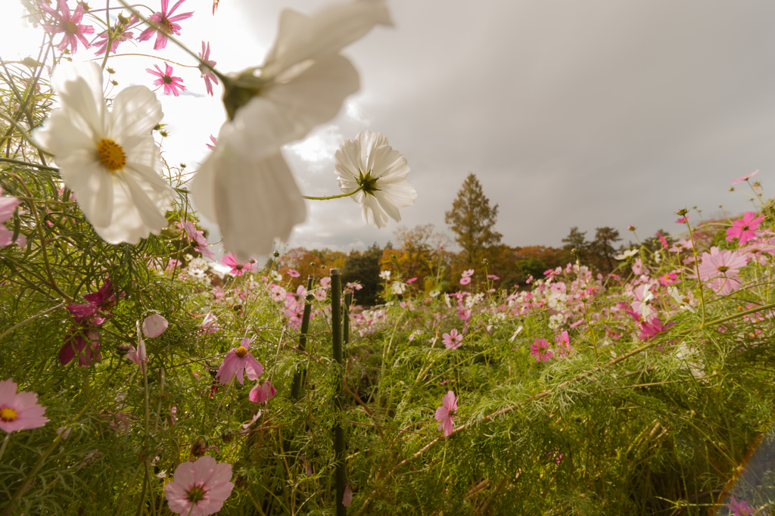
The white petal at (255, 203) — depth?
1. 7.5 cm
2. 13.6 cm
2.
how long is the white cosmos flower at (108, 153) actually, not in the image
1. 7.6 cm
2. 3.8 cm
1.
What's the white petal at (255, 203)'s width? (in cm)
3.2 cm
distance camera the white cosmos flower at (108, 153)
1. 36.0 cm
2. 16.8 cm
3. 3.7 cm
4. 7.8 cm
2.
